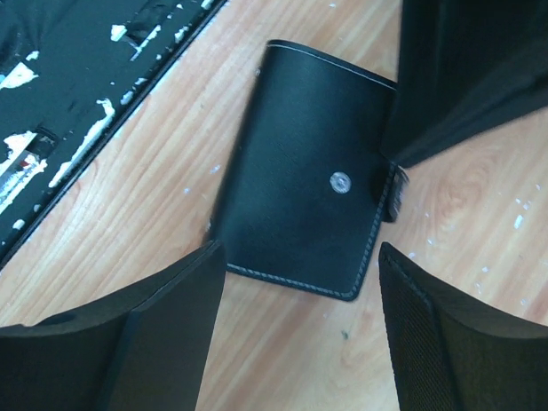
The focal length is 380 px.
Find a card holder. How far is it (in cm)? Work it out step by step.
Location: (298, 216)
Endpoints: (277, 282), (347, 63)
Size in the image = √((347 − 277)² + (282 − 63)²) = 230 px
True size ≈ 10.3 cm
Distance = focal length × true size ÷ size in the image = 380 × 10.3 ÷ 230 = 17.0 cm
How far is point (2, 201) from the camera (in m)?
0.159
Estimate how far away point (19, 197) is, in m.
0.161
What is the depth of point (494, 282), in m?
0.241
